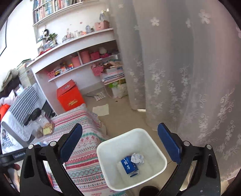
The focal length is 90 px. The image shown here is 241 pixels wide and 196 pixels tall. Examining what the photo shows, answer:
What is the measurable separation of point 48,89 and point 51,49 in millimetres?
516

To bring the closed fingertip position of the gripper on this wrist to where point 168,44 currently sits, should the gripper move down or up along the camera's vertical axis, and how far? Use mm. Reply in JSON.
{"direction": "up", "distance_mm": 242}

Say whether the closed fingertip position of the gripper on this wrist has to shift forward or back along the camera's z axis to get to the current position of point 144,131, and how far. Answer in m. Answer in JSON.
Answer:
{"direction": "forward", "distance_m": 0.236}

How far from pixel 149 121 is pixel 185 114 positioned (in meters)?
0.326

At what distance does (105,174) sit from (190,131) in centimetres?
34.6

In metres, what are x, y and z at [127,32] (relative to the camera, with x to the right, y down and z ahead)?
(0.045, -0.408, 0.466)

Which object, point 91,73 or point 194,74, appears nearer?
point 194,74

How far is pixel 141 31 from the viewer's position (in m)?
0.313

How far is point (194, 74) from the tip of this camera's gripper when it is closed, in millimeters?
258

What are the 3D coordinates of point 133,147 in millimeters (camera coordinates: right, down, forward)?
(68, 255, 438)

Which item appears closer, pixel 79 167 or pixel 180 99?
pixel 79 167

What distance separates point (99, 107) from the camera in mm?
1005

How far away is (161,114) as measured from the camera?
0.499m

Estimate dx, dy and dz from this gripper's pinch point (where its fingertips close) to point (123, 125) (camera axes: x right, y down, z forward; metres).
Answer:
(0.020, 0.187, 0.613)

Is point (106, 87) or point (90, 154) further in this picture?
point (106, 87)

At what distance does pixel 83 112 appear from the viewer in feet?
1.828

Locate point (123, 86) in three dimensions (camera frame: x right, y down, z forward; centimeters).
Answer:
(3.0, -12.6, 95.1)

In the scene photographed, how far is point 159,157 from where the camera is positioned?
0.275 meters

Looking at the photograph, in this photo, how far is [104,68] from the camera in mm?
944

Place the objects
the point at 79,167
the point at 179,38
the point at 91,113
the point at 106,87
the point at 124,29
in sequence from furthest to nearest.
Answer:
the point at 106,87 > the point at 91,113 > the point at 124,29 > the point at 79,167 > the point at 179,38

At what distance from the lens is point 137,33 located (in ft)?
1.445

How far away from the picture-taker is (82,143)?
36.4 cm

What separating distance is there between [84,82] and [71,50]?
63.2cm

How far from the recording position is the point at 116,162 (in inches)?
17.75

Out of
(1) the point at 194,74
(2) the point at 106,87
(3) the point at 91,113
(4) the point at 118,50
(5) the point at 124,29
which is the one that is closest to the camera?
(1) the point at 194,74

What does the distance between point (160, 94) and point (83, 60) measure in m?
0.926

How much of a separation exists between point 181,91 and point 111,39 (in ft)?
2.338
